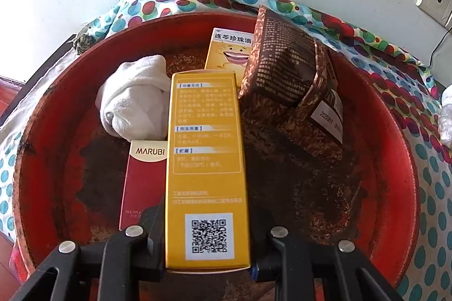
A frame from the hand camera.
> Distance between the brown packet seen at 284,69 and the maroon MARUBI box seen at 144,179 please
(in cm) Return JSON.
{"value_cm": 11.7}
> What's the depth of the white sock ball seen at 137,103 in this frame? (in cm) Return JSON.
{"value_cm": 14.5}
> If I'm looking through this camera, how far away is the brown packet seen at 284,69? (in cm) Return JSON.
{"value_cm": 14.5}
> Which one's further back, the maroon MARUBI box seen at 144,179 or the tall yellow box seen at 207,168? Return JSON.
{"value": "maroon MARUBI box"}
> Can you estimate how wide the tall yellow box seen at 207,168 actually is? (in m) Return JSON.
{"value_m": 0.030}
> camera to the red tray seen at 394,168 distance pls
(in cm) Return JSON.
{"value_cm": 15.4}
